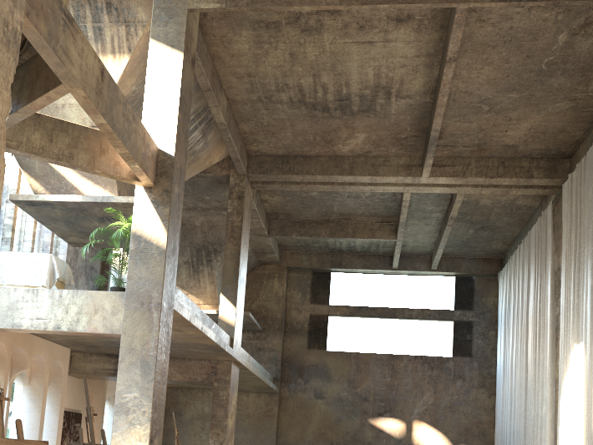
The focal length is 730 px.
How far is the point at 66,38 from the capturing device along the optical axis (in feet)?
28.4

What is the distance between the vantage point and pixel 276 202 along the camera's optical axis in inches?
924

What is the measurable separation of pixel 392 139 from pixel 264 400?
12.4 meters

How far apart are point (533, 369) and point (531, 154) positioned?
587cm

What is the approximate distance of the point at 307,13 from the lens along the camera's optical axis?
45.9 feet

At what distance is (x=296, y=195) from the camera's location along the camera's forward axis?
22.8 meters

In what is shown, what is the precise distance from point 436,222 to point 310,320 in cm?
655

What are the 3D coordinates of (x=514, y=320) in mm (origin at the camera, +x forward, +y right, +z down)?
(23612, 6958, 3113)

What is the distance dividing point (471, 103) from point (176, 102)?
7188 millimetres

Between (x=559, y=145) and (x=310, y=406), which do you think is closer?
(x=559, y=145)

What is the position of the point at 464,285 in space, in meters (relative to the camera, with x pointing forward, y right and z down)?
(28.01, 6.32, 2.40)

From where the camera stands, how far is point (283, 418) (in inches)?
1063

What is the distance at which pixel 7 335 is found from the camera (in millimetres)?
14999

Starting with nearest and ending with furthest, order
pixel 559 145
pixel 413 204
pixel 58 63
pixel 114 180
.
pixel 58 63
pixel 114 180
pixel 559 145
pixel 413 204

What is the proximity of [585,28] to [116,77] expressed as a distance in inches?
331

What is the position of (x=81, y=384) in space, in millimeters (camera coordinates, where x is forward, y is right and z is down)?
(19809, -6003, 4452)

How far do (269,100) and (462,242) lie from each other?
11693 millimetres

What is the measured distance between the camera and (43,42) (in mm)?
8100

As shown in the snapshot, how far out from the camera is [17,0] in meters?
5.66

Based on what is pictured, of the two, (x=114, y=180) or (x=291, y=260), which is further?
(x=291, y=260)

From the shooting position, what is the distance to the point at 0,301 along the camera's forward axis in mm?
12105

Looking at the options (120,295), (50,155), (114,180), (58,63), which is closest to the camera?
(58,63)
